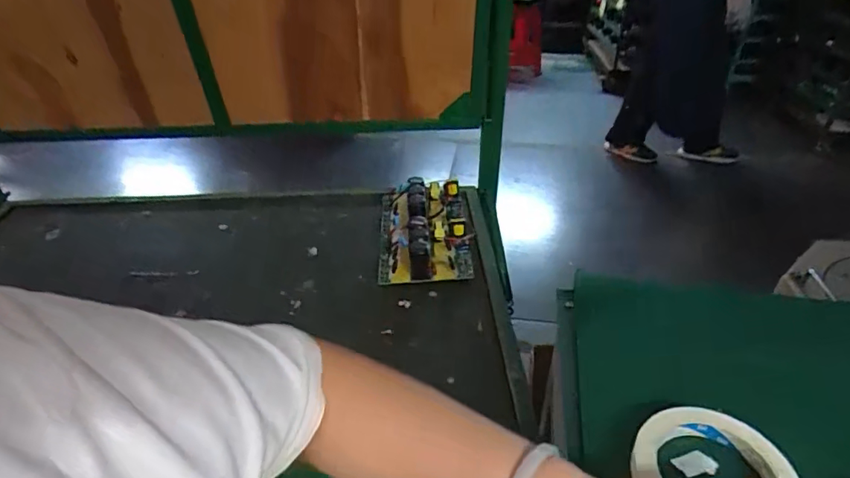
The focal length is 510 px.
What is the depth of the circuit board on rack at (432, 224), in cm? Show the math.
Edge pixels: (419, 177), (419, 282)
Actual span ~ 17.3 cm
Span in the image = 282 - 177 = 105 px
Depth = focal length * actual span / span in the image = 510 * 17.3 / 105 = 84.0 cm
